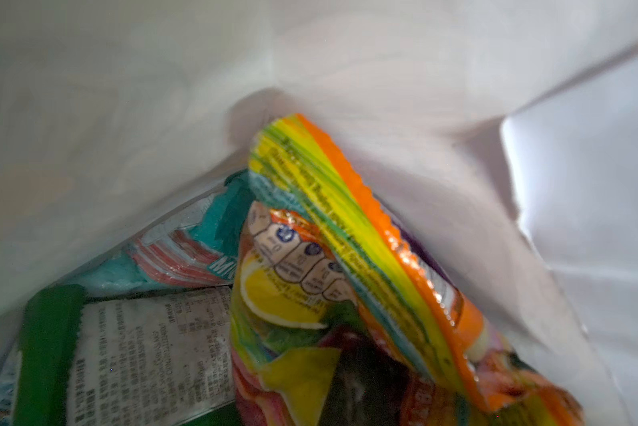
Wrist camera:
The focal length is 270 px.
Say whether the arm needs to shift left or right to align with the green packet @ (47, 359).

left

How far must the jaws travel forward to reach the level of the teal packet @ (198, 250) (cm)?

5.1 cm

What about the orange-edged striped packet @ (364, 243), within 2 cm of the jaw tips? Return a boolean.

false

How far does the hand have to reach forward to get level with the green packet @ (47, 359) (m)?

0.010 m

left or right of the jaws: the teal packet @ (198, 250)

left

